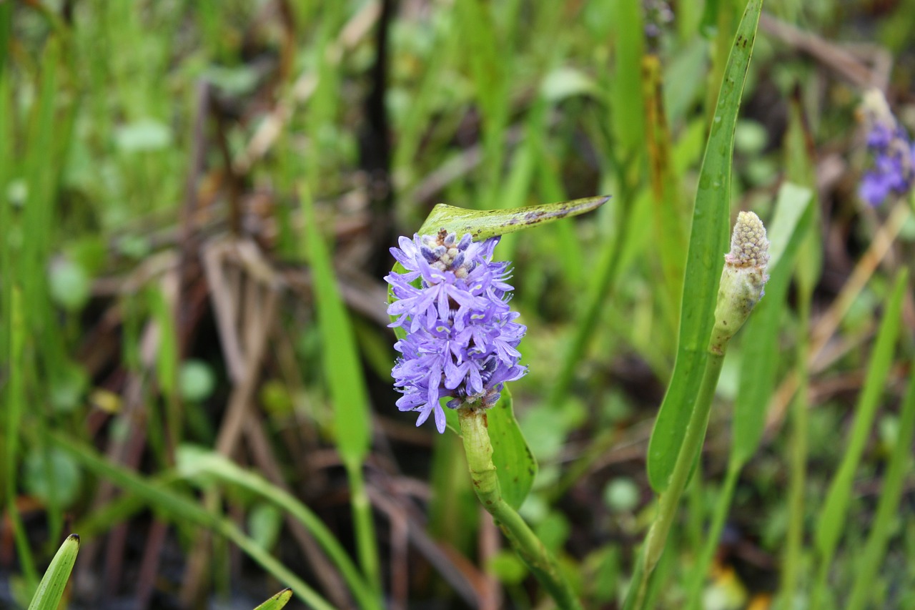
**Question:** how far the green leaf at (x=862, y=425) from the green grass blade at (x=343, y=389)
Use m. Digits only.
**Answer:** 0.216

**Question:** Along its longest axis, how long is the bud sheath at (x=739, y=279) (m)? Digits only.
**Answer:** 0.040

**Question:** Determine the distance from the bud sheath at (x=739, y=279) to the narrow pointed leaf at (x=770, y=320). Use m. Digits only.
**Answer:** 0.130

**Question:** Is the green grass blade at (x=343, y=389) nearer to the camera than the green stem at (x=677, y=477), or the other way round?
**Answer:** green stem

